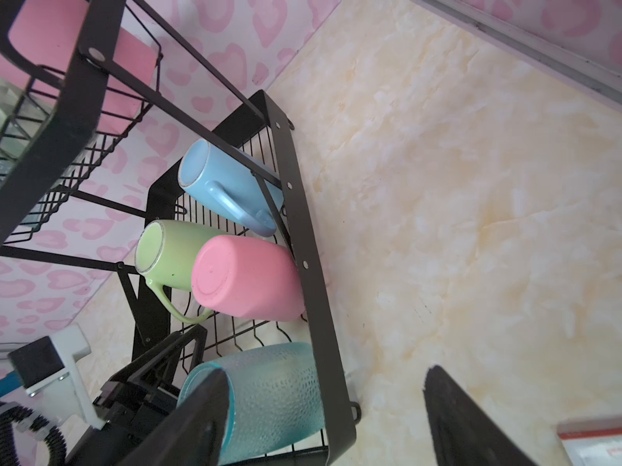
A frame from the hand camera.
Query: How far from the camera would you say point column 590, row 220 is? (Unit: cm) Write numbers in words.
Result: Nineteen centimetres
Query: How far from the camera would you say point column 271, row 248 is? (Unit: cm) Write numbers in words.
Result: Twenty-five centimetres
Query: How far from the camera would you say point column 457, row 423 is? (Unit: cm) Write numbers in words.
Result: Seven centimetres
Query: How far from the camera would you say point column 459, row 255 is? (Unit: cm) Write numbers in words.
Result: Twenty-four centimetres
